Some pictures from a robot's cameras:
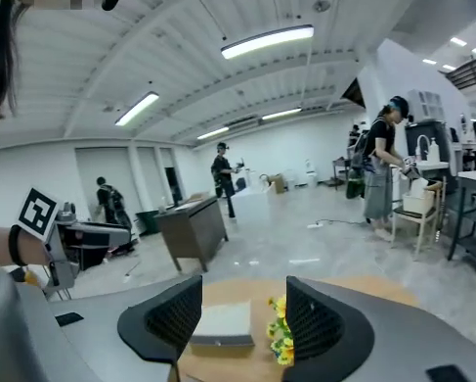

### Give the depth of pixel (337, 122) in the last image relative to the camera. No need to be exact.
452 cm

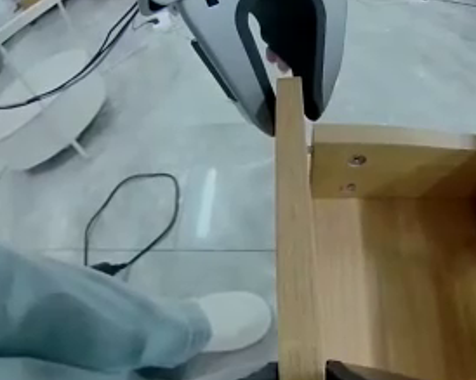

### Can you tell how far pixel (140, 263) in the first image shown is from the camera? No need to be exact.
201 cm

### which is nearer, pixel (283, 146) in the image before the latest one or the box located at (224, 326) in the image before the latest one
The box located at (224, 326) in the image before the latest one

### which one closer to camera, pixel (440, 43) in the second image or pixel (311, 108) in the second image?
Pixel (311, 108) in the second image

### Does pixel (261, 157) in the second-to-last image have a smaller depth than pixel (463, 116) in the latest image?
Nope

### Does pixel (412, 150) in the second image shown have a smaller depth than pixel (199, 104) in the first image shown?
Yep

